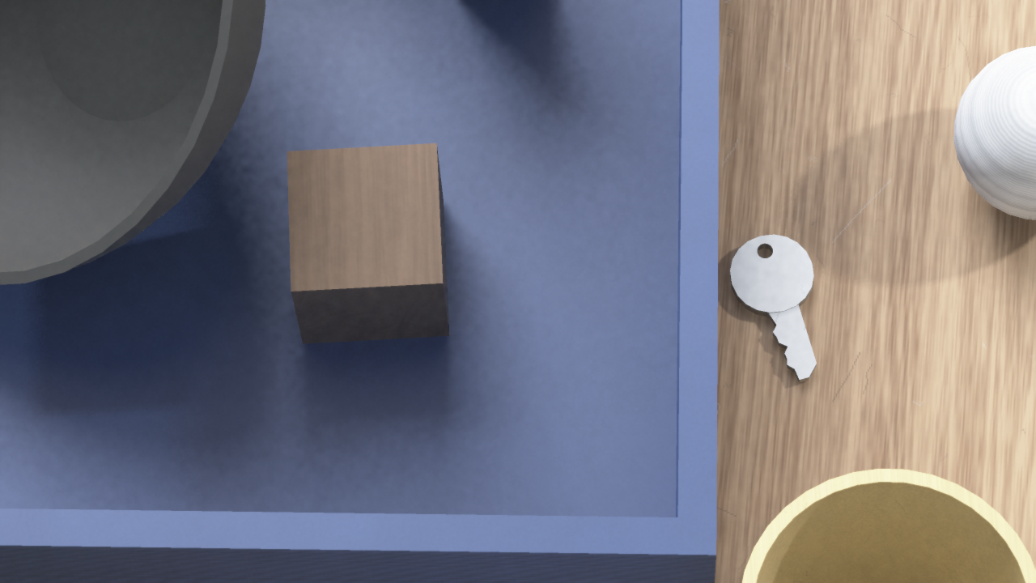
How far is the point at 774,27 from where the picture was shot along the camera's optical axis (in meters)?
1.026

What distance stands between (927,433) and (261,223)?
17.4cm

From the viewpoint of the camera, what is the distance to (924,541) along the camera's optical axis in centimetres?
90.8

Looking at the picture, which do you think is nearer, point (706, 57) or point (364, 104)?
point (706, 57)

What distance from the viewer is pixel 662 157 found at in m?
1.011

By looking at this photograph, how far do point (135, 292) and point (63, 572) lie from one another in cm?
10.2

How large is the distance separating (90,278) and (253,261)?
1.61 inches

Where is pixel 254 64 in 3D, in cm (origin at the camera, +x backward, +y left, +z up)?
(-95.5, 6.2, 5.4)

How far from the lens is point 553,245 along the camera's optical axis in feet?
3.292

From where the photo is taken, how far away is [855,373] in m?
0.992

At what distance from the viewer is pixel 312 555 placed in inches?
35.67

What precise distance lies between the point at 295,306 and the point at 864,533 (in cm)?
15.5

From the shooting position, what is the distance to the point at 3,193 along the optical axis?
1.004 meters

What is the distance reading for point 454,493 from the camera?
0.981m

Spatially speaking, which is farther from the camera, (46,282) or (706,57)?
(46,282)

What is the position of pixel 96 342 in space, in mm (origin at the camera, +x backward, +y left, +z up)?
(-998, 104, -13)
